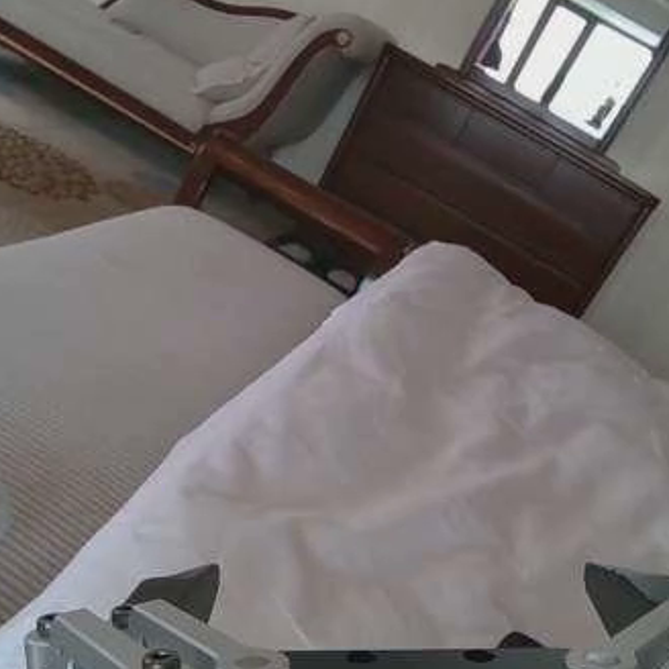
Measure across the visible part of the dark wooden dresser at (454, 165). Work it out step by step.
Physical span ~ 110.6 cm
Edges: (358, 110), (616, 259)
Apparent span = sqrt((616 - 358)**2 + (259 - 110)**2) = 298 px
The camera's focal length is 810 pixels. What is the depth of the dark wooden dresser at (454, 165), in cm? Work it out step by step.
Distance from the camera = focal length * physical span / apparent span = 810 * 110.6 / 298 = 300.6 cm
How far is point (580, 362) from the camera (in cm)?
132.5
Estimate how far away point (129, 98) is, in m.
2.880
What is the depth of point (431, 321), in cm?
110.4
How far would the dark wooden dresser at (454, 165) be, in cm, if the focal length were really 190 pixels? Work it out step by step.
Distance from the camera = focal length * physical span / apparent span = 190 * 110.6 / 298 = 70.5 cm
